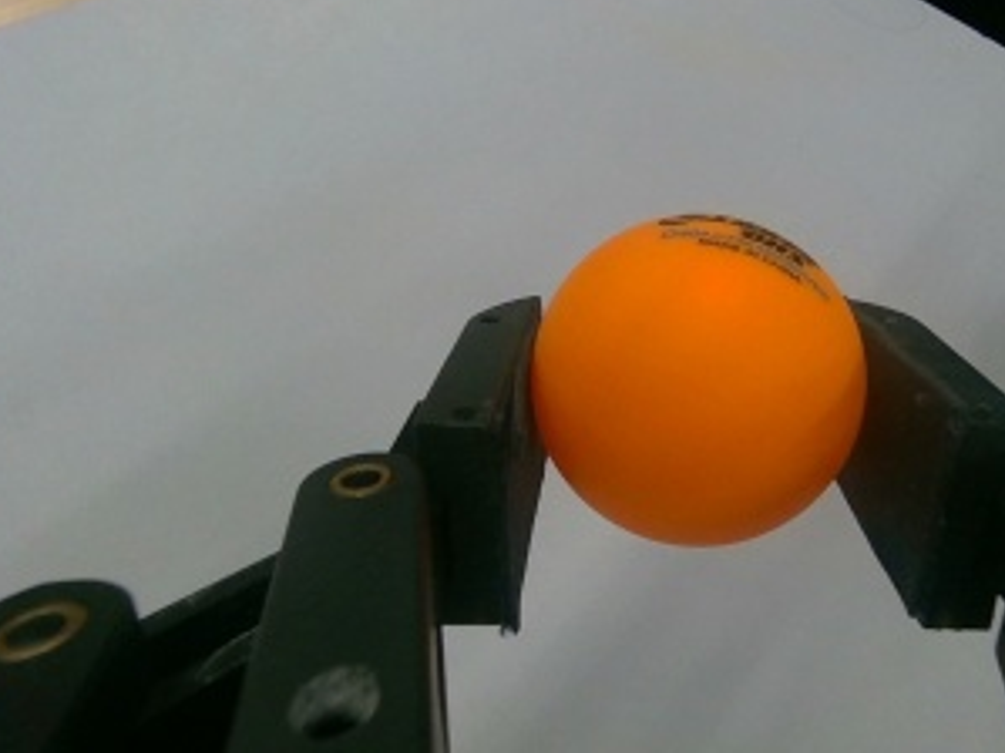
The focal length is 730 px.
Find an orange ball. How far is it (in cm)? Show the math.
Position in the image: (700, 381)
Edges: (532, 381), (865, 381)
Size in pixels = 865 - 532 = 333 px
Actual size: about 4.1 cm
Depth = focal length * actual size / size in pixels = 730 * 4.1 / 333 = 9.0 cm
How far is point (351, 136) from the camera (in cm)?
25.0
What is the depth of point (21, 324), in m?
0.194
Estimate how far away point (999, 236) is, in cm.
28.9
